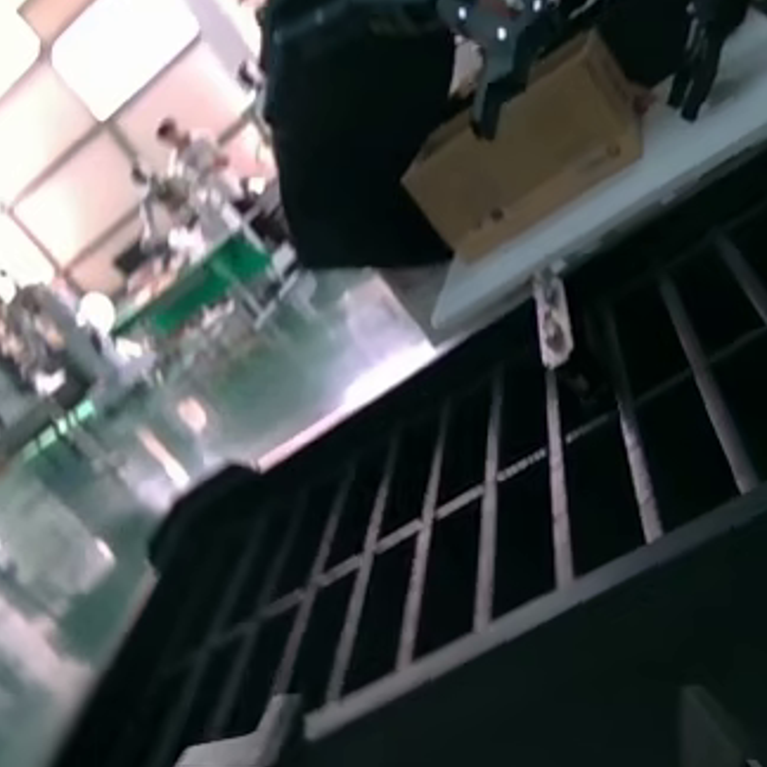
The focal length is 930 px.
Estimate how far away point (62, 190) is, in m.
7.421
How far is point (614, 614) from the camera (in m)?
0.301
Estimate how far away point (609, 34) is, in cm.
146.7
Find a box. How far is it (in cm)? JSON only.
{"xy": [569, 131], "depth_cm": 124.7}
